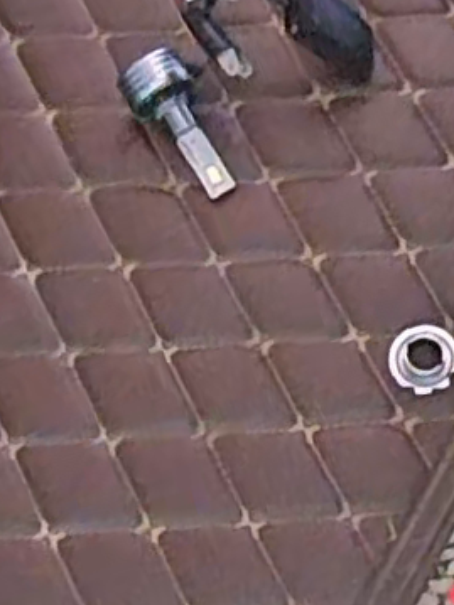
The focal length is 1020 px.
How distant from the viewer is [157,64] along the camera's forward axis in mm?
489

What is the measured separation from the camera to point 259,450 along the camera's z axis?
46.7 centimetres

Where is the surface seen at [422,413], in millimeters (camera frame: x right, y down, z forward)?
(89, 51, 457)

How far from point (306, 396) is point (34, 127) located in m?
0.193

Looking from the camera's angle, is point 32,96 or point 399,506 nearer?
point 399,506

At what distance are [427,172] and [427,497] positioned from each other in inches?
6.24

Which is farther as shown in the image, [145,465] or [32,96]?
[32,96]

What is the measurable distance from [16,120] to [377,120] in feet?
0.591

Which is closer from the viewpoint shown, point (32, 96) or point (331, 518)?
point (331, 518)

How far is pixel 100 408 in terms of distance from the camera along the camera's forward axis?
481 millimetres

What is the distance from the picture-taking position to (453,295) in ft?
1.552

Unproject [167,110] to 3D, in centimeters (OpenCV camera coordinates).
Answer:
(-2.7, -9.1, 49.4)

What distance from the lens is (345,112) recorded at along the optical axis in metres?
0.508

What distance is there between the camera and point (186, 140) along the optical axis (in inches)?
19.49

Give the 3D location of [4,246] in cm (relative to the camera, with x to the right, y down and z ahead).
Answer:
(-10.7, -2.6, 50.9)

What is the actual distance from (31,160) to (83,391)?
0.121 meters

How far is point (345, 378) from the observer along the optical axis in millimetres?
470

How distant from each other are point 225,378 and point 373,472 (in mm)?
83

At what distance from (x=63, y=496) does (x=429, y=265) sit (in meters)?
0.202

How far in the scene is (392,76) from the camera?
509 millimetres

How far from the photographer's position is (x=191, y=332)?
1.598 ft
